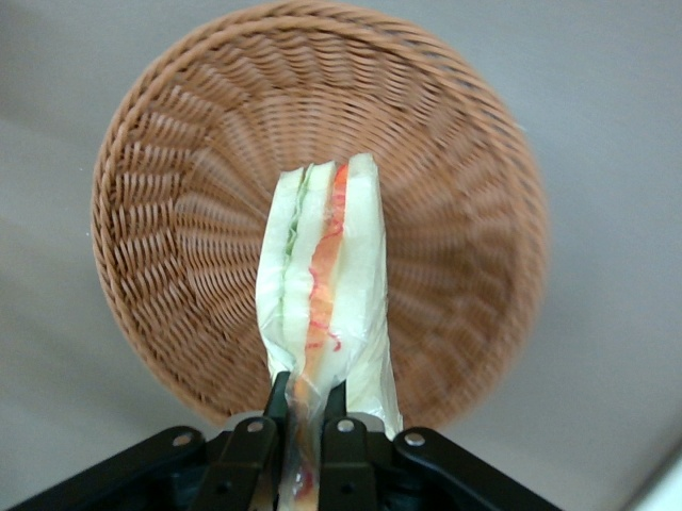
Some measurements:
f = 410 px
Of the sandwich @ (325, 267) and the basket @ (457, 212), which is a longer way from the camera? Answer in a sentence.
Seen from the camera, of the sandwich @ (325, 267) and the basket @ (457, 212) the further one is the basket.
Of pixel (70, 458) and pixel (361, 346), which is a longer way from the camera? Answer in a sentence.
Seen from the camera, of pixel (70, 458) and pixel (361, 346) the further one is pixel (70, 458).
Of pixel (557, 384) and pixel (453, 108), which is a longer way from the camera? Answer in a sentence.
Seen from the camera, of pixel (557, 384) and pixel (453, 108) the further one is pixel (557, 384).
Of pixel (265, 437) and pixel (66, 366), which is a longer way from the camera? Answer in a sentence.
Seen from the camera, of pixel (265, 437) and pixel (66, 366) the further one is pixel (66, 366).
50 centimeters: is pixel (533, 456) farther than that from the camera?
No.
